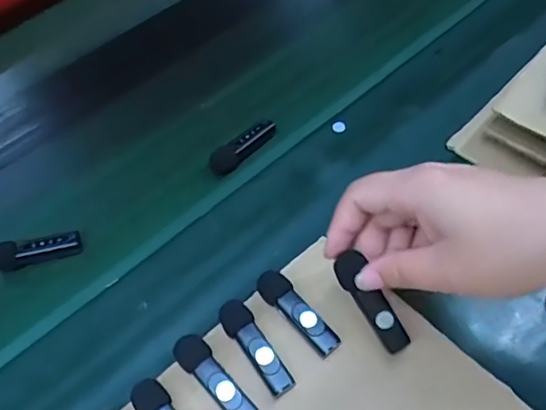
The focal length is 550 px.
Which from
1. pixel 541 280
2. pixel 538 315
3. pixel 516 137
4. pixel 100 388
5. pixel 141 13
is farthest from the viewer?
pixel 141 13

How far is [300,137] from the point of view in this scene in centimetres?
45.0

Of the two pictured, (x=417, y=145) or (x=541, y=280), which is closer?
(x=541, y=280)

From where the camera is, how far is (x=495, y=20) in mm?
527

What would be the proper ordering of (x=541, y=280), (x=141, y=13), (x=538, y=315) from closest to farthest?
(x=541, y=280)
(x=538, y=315)
(x=141, y=13)

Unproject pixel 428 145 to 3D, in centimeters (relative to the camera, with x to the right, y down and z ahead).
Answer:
(12.0, -4.6, 43.2)

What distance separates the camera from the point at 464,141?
428 mm

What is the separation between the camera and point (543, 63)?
16.51 inches

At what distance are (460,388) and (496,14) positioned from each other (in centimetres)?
36.0

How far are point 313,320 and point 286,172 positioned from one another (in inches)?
5.19

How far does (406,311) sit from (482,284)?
0.096m

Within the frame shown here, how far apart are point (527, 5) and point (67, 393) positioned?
0.513 metres

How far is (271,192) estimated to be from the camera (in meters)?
0.417

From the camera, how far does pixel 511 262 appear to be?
25.7 cm

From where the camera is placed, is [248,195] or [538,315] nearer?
[538,315]

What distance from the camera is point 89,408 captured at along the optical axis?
320 millimetres

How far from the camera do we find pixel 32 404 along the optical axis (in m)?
0.327

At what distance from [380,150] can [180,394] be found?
0.761 feet

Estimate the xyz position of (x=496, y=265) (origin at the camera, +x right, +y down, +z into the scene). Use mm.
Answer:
(102, 28, 259)

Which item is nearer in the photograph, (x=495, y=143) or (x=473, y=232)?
(x=473, y=232)

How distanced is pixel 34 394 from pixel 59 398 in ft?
0.056

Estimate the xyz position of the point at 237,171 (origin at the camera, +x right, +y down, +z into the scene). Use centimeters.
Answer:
(-2.8, -2.7, 43.8)

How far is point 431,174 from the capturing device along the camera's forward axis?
0.907ft
